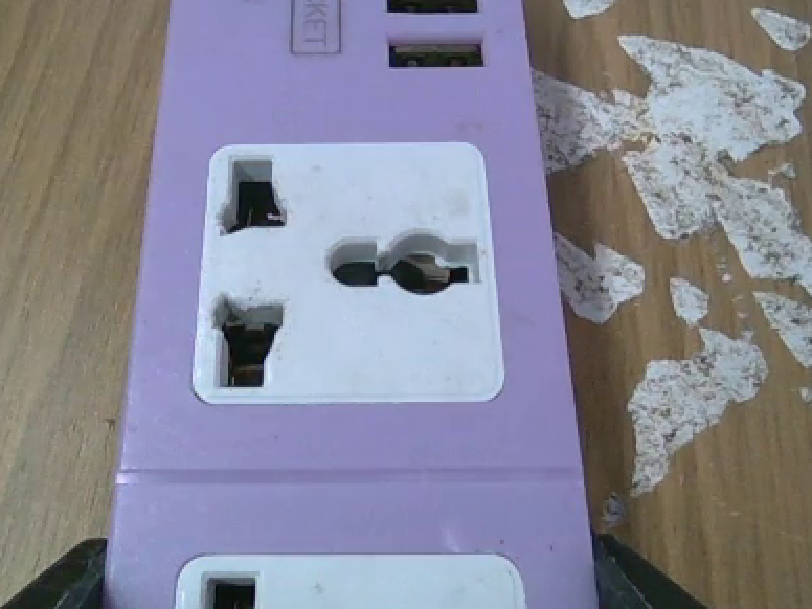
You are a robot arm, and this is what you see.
Input: Which has less clearance from the photo's top edge, the adapter @ 352,593 or the purple power strip @ 273,70?
[a] the purple power strip
[b] the adapter
Output: a
Input: Would taping a card over the right half of the image leave the purple power strip @ 273,70 mostly uncovered?
[a] no
[b] yes
Output: b
